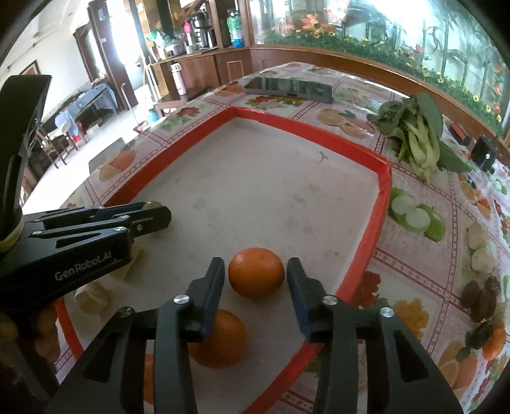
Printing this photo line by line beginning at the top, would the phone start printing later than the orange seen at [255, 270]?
no
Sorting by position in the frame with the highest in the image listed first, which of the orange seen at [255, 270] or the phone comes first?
the phone
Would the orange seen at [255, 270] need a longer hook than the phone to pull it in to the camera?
no
